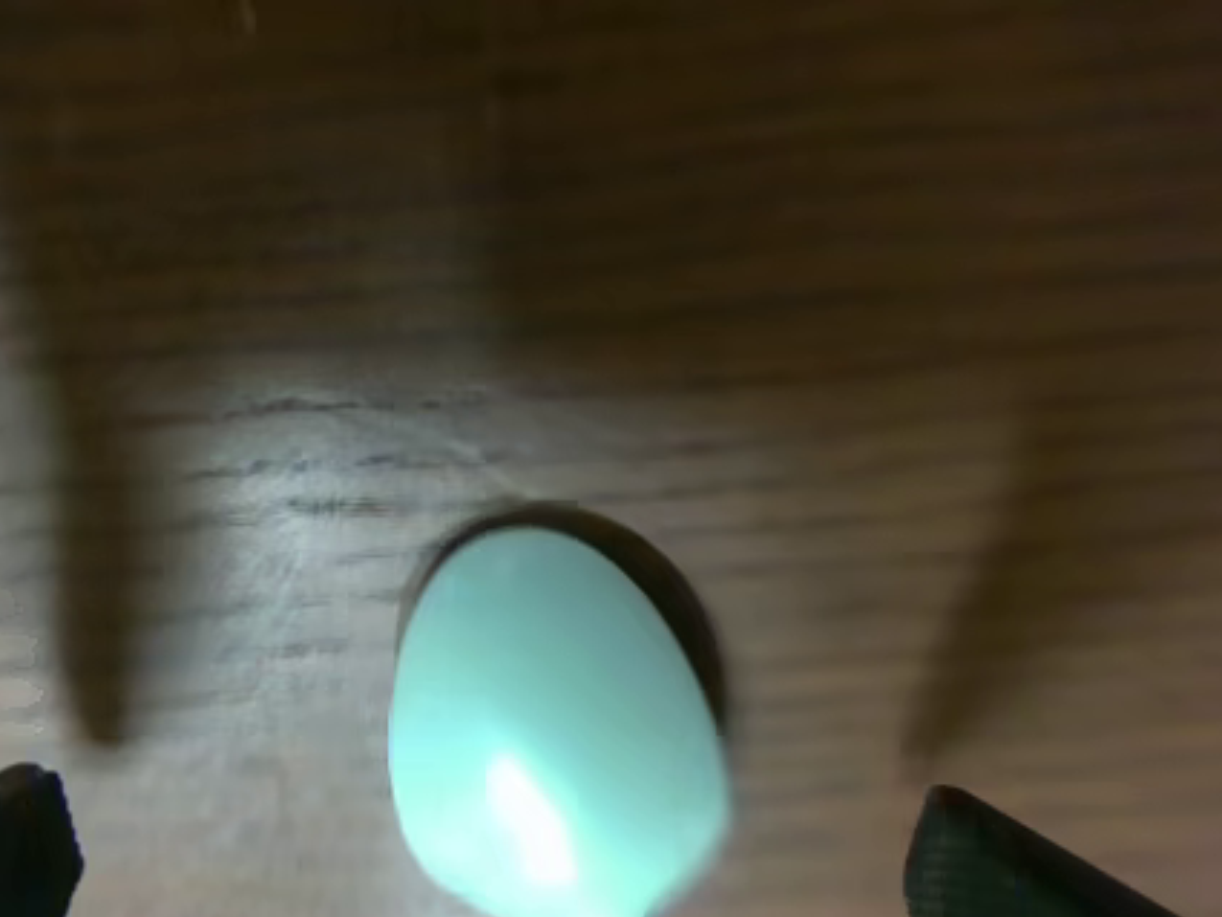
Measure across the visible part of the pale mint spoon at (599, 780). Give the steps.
Actual size ≈ 3.4 cm
Endpoints: (392, 780), (726, 780)
Apparent size = 726 - 392 = 334 px
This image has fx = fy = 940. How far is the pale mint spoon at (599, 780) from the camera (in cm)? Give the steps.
Distance = focal length · actual size / apparent size = 940 · 3.4 / 334 = 9.6 cm
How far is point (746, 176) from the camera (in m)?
0.07
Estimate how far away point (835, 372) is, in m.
0.08
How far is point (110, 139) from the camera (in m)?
0.07
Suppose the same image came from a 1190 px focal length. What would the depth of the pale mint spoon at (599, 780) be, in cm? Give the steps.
Distance = focal length · actual size / apparent size = 1190 · 3.4 / 334 = 12.1 cm
